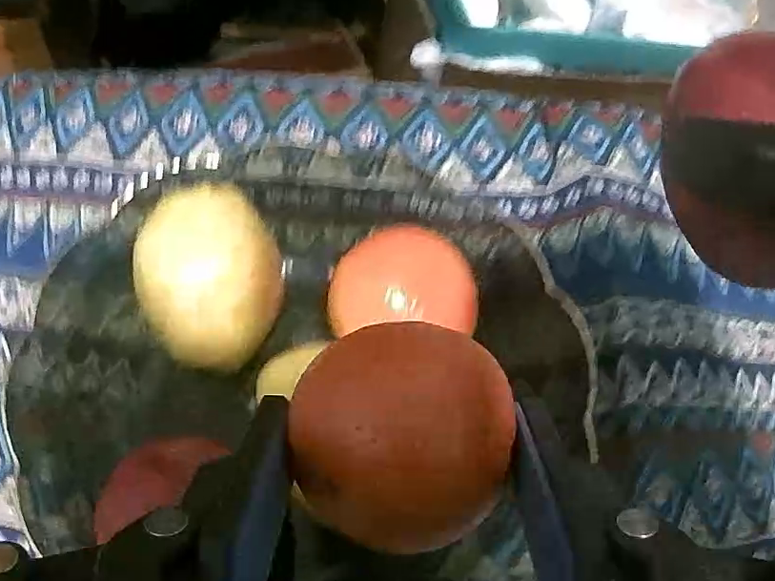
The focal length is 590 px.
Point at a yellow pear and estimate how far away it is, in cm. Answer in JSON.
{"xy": [208, 275], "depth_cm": 22.6}
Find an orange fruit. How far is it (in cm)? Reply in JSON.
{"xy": [401, 280], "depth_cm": 24.0}
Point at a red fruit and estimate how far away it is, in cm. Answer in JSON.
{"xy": [143, 480], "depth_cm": 17.1}
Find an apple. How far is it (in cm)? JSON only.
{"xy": [768, 80], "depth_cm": 11.2}
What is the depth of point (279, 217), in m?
0.301
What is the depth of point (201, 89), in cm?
33.0
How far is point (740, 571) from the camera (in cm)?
6.4
